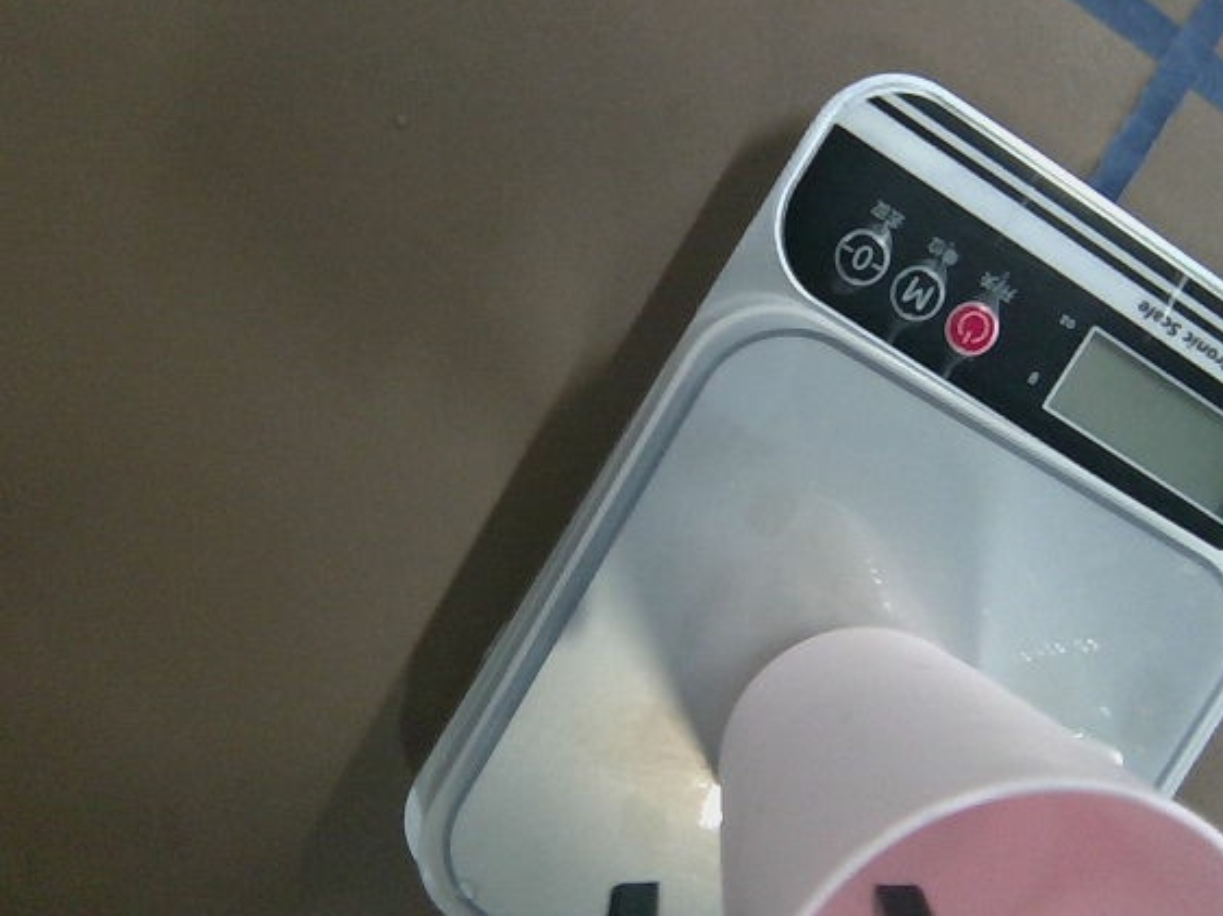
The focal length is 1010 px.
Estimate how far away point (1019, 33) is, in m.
0.232
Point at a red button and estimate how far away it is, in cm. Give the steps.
Pixel: (973, 327)
Edge pixels: (953, 348), (991, 309)
Span in the image = sqrt((991 - 953)^2 + (348 - 309)^2) = 54 px
True span ≈ 1.2 cm
Depth = focal length * true span / span in the image = 1010 * 1.2 / 54 = 22.4 cm
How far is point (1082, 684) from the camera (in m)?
0.217
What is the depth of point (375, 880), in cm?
24.4
